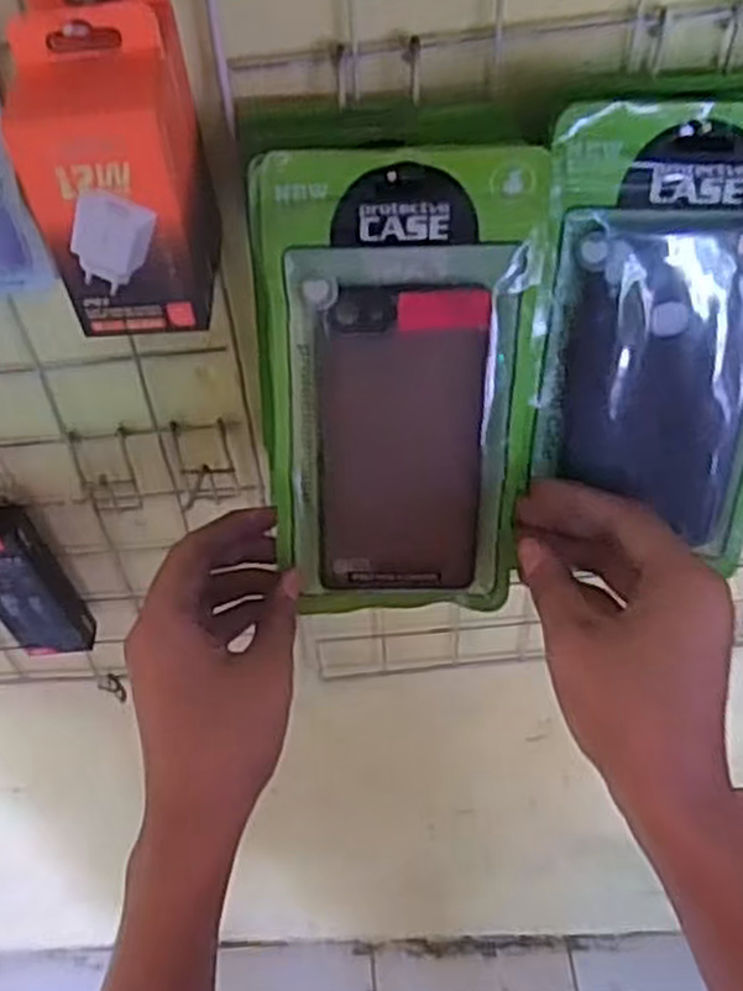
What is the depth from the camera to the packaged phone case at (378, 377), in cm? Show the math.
Edges: (396, 147), (405, 608)
True span across the view: about 20.2 cm
Span in the image = sqrt((405 - 396)^2 + (608 - 147)^2) = 461 px
Focal length: about 920 px
Distance = focal length * true span / span in the image = 920 * 20.2 / 461 = 40.3 cm
